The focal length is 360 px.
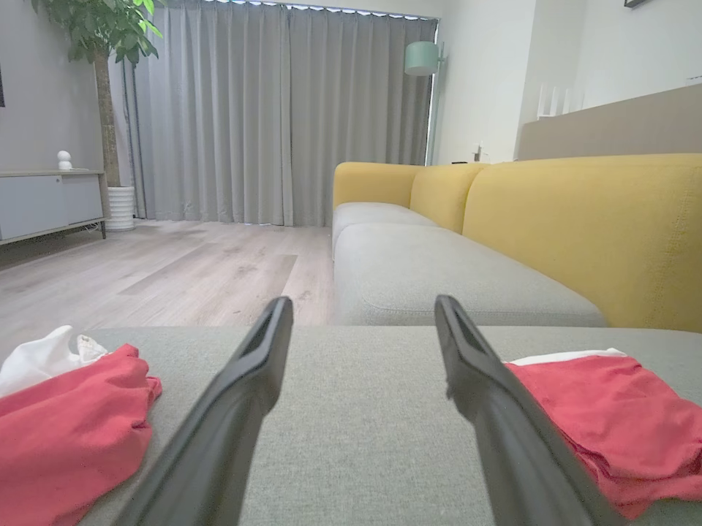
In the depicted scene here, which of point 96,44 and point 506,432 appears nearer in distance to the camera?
point 506,432

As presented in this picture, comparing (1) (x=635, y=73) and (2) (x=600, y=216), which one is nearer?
(2) (x=600, y=216)

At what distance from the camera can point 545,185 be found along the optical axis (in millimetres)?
1117

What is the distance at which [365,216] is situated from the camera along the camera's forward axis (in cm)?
196.7

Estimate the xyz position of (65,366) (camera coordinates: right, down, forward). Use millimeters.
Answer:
(-209, 76, 258)

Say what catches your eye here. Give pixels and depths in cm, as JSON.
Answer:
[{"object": "folded garment", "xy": [640, 431], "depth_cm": 23.9}]

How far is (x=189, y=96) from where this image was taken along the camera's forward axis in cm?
348.3

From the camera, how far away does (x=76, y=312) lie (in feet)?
4.649

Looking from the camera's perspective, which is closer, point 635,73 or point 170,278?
point 635,73

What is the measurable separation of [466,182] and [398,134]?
2.104 metres

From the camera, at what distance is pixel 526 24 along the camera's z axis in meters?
1.832

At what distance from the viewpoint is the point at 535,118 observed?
1870mm

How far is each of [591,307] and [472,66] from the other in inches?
92.18

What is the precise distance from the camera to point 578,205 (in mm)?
936

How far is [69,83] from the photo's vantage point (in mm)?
2716

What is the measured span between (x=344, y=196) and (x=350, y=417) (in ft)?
8.999

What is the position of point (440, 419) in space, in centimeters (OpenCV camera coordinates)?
(7.9, 13.8, 30.5)

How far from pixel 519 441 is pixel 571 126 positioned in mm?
1767
